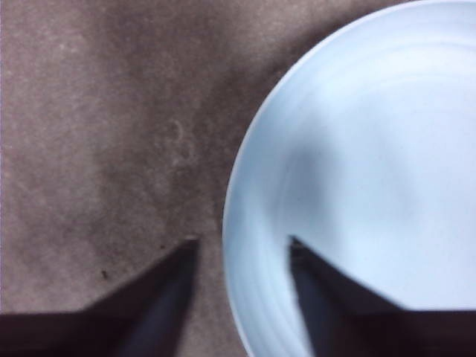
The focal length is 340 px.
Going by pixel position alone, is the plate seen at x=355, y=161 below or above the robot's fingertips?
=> above
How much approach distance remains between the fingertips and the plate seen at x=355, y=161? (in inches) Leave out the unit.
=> 1.6
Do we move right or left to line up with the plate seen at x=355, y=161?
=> right
